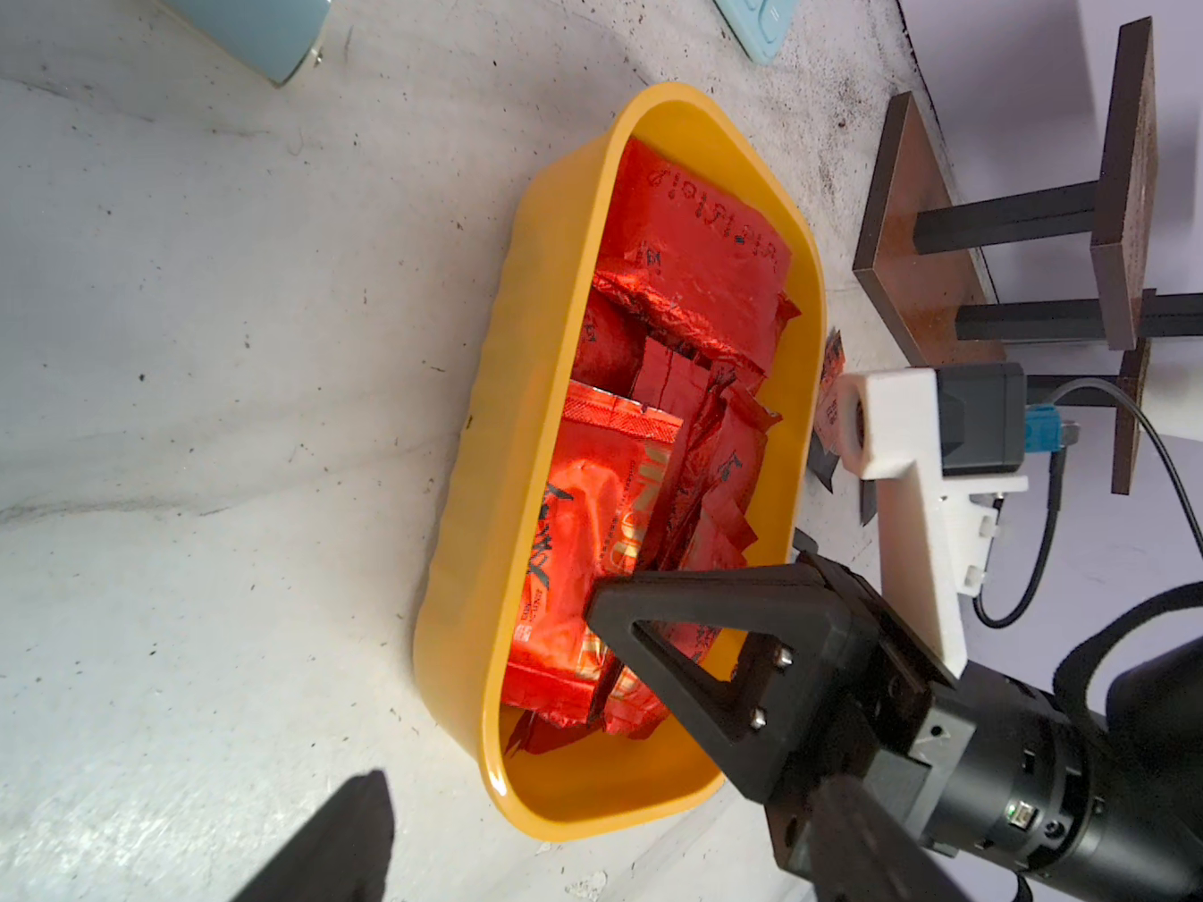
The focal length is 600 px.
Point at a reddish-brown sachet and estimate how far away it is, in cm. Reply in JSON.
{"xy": [615, 434], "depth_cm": 20.3}
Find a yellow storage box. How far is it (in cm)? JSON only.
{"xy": [602, 784], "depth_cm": 22.8}
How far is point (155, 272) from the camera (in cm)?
15.9
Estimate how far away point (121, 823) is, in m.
0.163
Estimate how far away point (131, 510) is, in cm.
15.9
